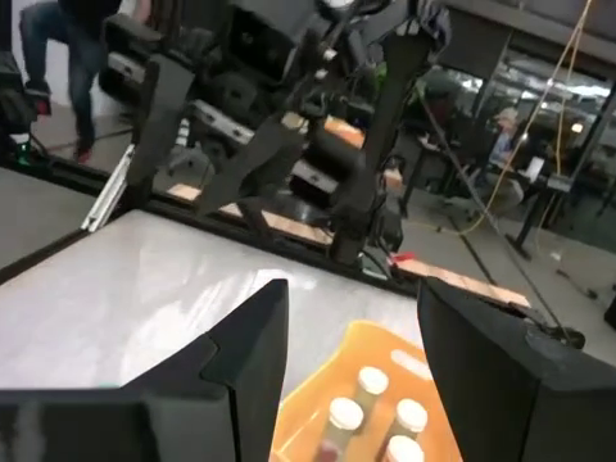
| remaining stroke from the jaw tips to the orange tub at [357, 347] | 0.257m |
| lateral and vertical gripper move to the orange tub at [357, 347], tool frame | right by 0.023m / down by 0.205m |
